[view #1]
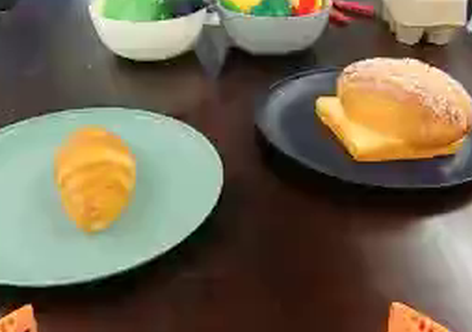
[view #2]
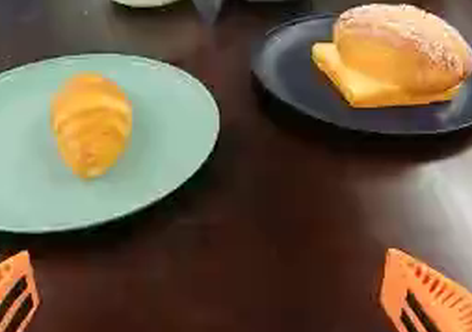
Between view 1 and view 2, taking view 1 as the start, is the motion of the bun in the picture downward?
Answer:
no
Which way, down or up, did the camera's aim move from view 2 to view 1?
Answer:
up
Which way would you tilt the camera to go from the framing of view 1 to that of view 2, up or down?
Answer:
down
